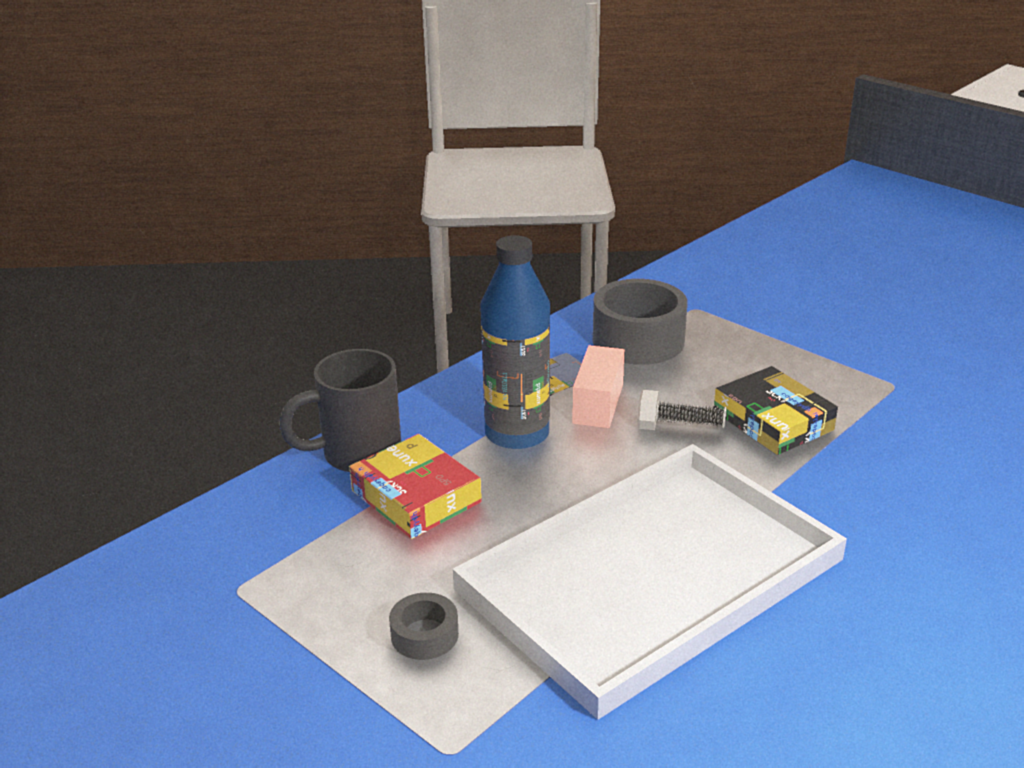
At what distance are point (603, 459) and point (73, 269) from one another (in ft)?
9.242

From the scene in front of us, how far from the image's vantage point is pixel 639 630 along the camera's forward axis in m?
0.852

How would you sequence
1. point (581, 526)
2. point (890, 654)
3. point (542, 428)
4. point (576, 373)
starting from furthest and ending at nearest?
point (576, 373)
point (542, 428)
point (581, 526)
point (890, 654)

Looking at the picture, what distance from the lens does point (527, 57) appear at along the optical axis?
9.315 feet

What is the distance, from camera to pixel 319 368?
101.8cm

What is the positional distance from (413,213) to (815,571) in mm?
2654

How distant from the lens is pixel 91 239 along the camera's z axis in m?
3.435

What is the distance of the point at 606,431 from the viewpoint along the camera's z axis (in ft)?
3.520

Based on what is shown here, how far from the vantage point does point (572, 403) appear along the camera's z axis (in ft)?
3.653

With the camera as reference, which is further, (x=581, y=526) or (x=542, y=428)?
(x=542, y=428)

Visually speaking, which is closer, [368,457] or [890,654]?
[890,654]

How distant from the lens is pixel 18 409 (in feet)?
9.261

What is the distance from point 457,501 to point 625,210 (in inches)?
101.16

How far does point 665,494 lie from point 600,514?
0.206ft

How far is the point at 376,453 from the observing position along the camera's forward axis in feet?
3.289

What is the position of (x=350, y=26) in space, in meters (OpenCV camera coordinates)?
(-0.431, -0.954, 3.128)

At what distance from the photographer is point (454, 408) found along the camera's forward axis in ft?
3.648

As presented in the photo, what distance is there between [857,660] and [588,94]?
2243 mm

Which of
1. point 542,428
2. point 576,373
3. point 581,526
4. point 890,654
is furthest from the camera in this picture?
point 576,373

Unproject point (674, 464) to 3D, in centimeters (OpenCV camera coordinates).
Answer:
(13.9, 6.9, 100.1)

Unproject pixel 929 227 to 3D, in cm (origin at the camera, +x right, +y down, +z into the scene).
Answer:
(51.2, -19.2, 143.7)

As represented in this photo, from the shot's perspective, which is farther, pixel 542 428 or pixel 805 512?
pixel 542 428

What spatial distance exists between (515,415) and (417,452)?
3.71 inches
